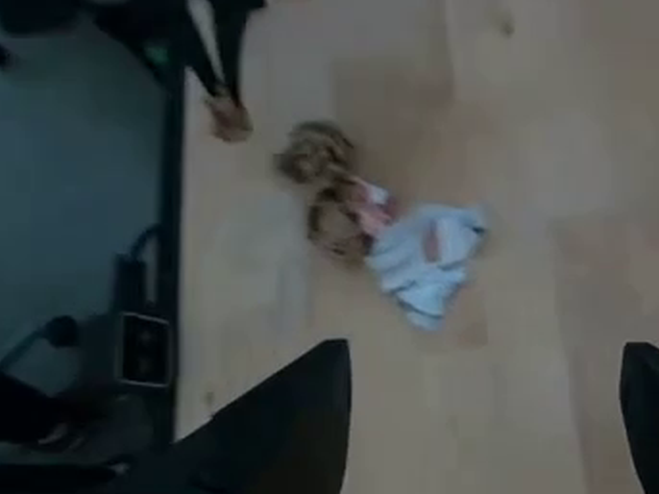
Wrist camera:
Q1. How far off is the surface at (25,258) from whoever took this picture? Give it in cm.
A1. 160.8 cm

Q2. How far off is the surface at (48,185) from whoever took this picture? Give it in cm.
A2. 164.9 cm

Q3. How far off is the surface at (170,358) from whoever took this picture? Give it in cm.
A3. 41.5 cm

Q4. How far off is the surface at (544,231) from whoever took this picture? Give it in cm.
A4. 34.6 cm

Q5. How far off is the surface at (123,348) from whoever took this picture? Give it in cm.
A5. 38.6 cm

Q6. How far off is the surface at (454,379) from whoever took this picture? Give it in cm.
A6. 34.3 cm

